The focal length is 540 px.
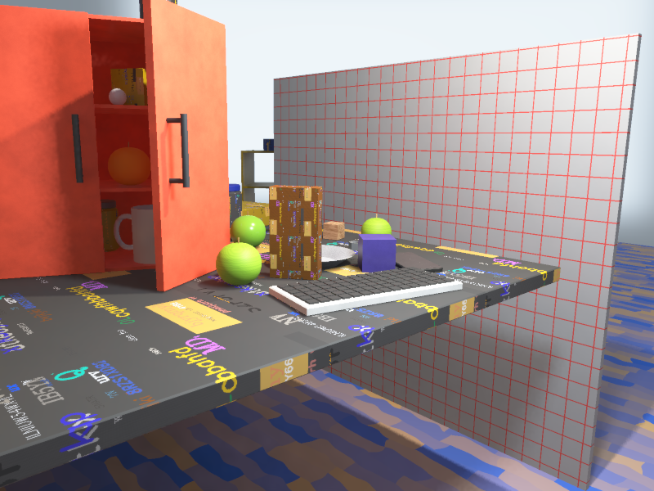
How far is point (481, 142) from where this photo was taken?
148.5 cm

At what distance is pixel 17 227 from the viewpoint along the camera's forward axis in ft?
3.06

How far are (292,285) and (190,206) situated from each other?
231 millimetres

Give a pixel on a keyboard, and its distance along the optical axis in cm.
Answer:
[361, 290], 84.5 cm

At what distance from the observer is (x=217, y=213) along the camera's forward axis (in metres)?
1.02

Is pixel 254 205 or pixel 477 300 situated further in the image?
pixel 254 205

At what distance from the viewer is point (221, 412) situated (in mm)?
1762

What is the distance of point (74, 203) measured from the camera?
0.96 m

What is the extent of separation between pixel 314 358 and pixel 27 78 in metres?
0.69

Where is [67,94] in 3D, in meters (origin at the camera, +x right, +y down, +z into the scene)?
(-0.446, -0.259, 0.922)

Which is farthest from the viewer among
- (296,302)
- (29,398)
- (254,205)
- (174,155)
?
(254,205)

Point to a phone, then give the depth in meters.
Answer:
[415,262], 1.087 meters

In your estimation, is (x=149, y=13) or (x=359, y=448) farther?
(x=359, y=448)

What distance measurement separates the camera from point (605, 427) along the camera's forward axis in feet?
5.58

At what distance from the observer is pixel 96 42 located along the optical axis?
3.744ft

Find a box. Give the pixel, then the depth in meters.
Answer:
(295,231), 0.956 meters

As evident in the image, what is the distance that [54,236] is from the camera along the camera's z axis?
3.135 ft

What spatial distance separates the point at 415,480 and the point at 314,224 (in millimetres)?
852

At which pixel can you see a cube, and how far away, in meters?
(333, 230), 1.362 meters

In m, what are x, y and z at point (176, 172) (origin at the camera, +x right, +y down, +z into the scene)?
(-0.248, -0.120, 0.882)

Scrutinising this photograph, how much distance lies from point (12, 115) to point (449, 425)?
1.43 metres
